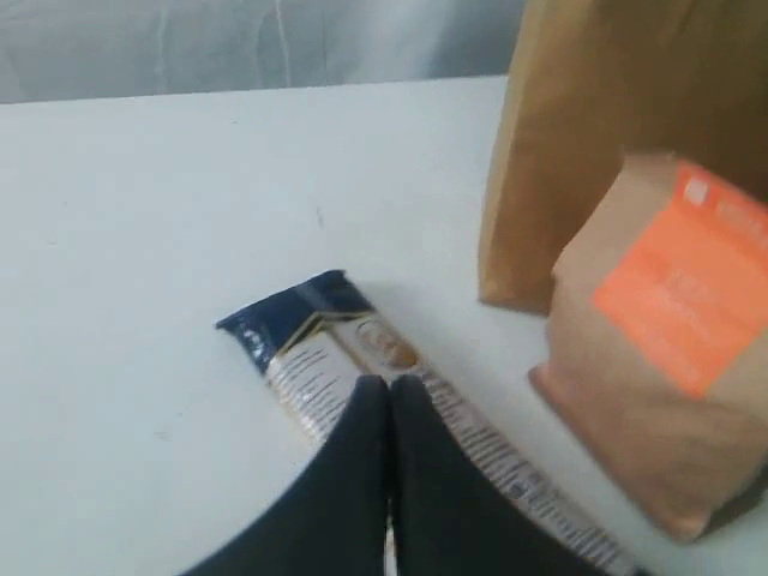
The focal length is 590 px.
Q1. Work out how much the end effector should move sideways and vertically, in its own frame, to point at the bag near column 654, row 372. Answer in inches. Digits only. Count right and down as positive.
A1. +4.8, +2.8

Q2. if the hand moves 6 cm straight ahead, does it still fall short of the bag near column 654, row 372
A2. Yes

